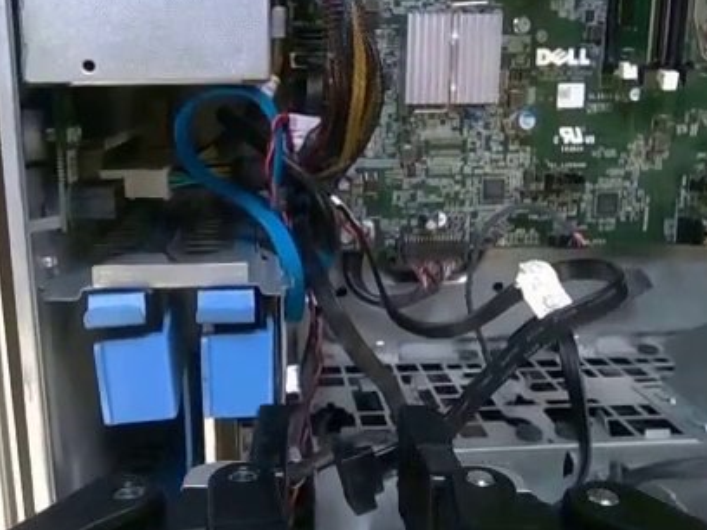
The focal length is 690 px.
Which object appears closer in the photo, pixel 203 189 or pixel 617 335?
pixel 203 189

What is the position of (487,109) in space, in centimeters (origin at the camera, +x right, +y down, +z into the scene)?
(6.3, -7.3, 32.6)

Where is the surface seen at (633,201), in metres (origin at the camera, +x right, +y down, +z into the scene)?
(0.137, -0.032, 0.350)

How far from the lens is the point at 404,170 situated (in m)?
0.328

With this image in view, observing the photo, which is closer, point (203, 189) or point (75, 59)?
point (75, 59)

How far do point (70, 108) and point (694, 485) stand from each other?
28.2cm

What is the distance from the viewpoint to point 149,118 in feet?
0.832

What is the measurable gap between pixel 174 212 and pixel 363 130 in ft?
0.249

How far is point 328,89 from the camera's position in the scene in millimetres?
245

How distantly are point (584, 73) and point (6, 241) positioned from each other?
0.267m

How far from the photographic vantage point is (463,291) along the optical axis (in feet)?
1.188

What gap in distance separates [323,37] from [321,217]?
95mm

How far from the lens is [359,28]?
0.232 m

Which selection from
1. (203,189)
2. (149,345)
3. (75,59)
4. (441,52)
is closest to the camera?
(75,59)

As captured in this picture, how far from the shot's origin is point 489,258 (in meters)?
0.359

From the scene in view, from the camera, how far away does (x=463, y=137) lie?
32.8 cm

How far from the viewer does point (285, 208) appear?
0.804ft

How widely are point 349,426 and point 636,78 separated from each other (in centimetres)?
20.9

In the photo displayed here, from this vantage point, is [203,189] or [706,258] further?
[706,258]

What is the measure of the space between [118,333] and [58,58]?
7.9 cm

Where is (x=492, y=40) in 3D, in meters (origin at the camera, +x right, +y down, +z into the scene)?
(0.062, -0.101, 0.307)

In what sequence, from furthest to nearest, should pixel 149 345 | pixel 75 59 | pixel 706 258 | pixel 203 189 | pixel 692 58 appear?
1. pixel 706 258
2. pixel 692 58
3. pixel 203 189
4. pixel 149 345
5. pixel 75 59

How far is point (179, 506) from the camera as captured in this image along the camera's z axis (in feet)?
0.362
